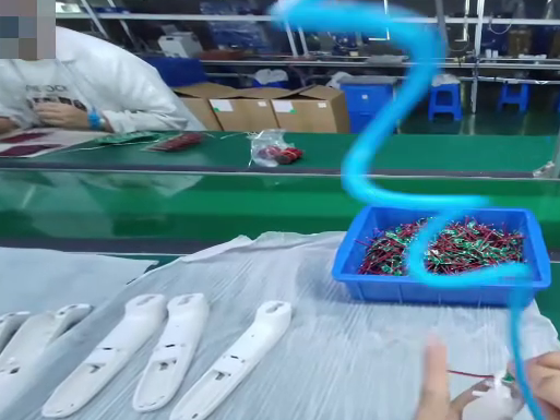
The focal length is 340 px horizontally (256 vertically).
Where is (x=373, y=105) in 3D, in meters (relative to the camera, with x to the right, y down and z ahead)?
(0.850, -1.375, 3.353)

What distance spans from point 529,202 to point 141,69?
126.9cm

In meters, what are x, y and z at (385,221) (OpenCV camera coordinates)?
(0.146, 0.023, 0.508)

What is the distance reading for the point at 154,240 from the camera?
2003 millimetres

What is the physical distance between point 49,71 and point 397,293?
1.395 metres

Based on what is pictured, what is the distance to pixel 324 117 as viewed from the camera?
217.4cm

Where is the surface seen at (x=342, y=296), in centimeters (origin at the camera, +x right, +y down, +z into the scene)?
(7.2, 14.4, 43.6)

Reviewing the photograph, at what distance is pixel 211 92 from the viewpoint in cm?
237.5

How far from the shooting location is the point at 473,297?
1.140 feet

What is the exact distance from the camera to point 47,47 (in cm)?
131.4

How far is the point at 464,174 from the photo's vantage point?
697mm

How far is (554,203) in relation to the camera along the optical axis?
25.68 inches

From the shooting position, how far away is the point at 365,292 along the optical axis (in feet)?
1.336

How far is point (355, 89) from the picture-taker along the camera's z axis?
131.71 inches
